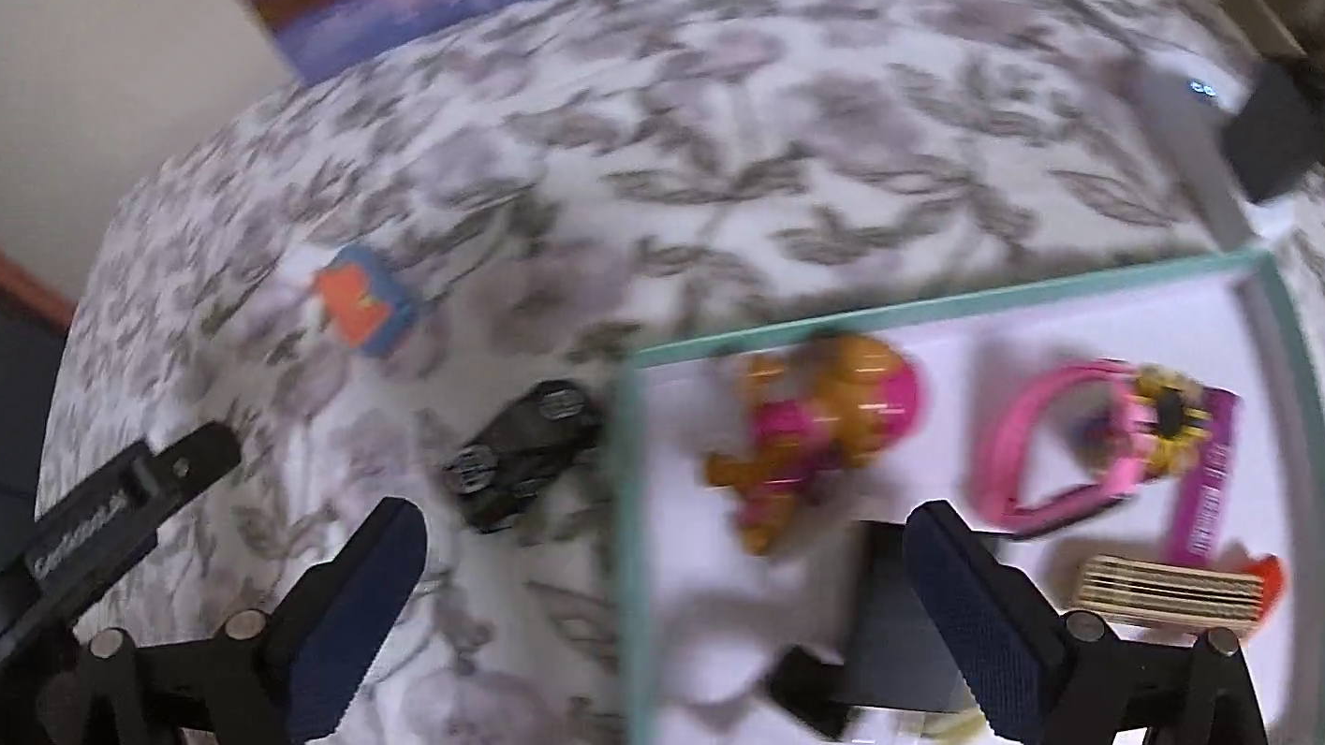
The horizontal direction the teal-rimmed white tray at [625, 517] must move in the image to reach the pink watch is right.
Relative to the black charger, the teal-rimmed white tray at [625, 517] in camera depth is farther.
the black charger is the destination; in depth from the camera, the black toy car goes closer
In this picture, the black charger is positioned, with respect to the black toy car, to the right.
